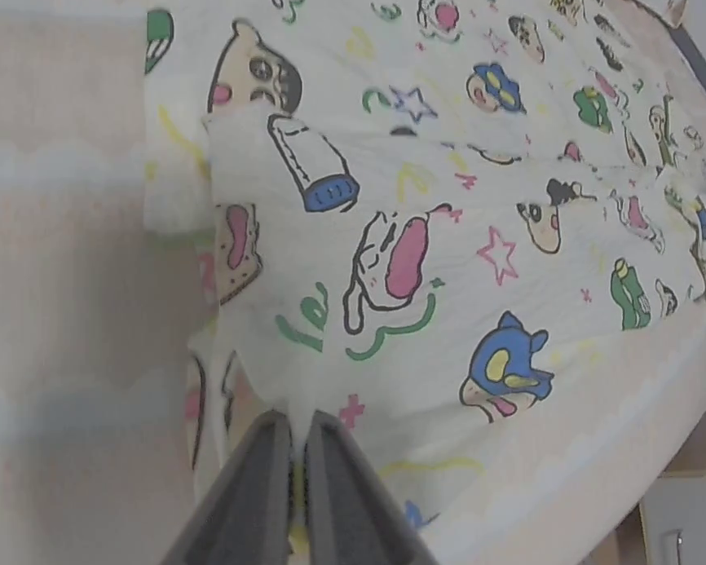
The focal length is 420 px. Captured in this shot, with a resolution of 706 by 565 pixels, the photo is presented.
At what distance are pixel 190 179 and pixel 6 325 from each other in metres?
0.073

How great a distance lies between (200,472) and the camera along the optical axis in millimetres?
114

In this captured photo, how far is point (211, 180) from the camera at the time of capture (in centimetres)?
12.9

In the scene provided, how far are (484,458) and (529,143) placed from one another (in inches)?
7.26

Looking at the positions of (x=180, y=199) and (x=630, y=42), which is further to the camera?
(x=630, y=42)

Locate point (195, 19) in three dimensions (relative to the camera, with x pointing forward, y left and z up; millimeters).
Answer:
(137, 61, 102)

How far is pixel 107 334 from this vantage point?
11.0 centimetres

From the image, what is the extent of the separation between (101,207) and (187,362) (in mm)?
56

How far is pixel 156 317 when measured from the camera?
0.391 ft

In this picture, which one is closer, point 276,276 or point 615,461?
point 276,276

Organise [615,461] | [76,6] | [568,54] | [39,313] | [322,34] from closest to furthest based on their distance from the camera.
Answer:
[39,313] < [76,6] < [322,34] < [615,461] < [568,54]

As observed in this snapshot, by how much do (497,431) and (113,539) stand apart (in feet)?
0.459

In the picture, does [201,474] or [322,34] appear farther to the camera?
[322,34]

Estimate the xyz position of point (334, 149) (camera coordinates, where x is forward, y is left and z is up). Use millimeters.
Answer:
(132, 6, 43)

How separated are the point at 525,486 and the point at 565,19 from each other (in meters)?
0.398

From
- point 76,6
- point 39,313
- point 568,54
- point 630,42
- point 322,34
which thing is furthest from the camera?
point 630,42

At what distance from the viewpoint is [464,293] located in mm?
145

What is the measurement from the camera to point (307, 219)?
0.117 m

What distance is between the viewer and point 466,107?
226 mm

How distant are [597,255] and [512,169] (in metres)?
0.065

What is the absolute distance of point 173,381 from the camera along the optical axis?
0.384 feet

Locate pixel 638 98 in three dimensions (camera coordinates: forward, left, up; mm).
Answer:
(377, -308, 177)

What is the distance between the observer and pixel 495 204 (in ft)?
0.551
